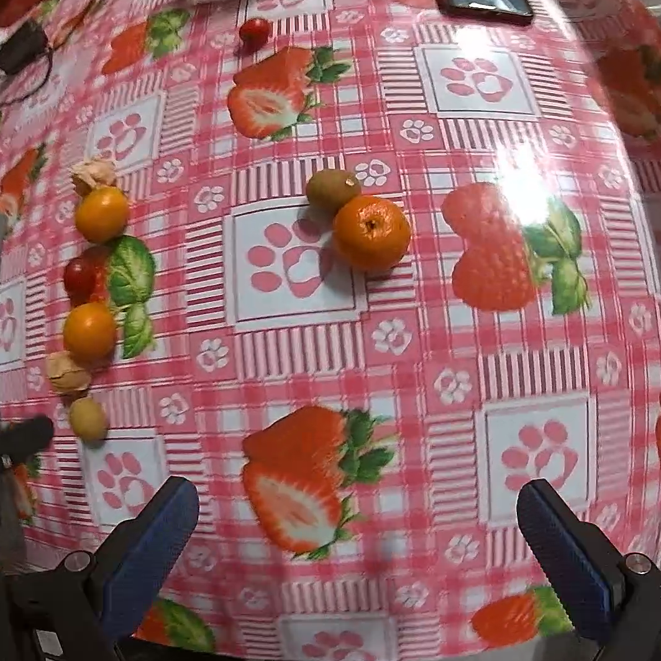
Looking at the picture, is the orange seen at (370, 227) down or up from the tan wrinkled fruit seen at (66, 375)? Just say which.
Up
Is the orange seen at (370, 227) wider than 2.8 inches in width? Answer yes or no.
No
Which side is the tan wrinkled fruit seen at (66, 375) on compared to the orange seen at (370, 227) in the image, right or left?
Left
